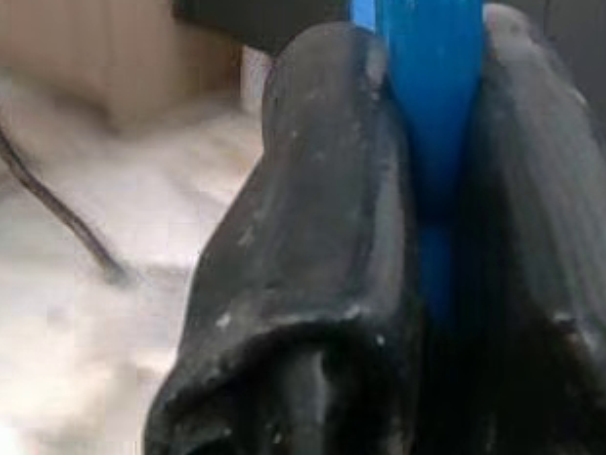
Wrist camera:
Camera-to-point (503,125) range?
around 67 mm

In this picture, how far from the camera is point (442,110)?
around 72 mm

Is point (534,170) nearer than 42 mm to the camera or not?
no

Point (530,143) is how far from the camera?
around 64 mm

How far away does point (499,176) sit from the point where this was shot?
around 64 mm

please estimate depth for point (513,120)
around 67 mm

For the log: distance between point (442,110) and point (499,176)?
around 11 mm

How far from the camera would you say point (38,444) is?
around 1054 mm

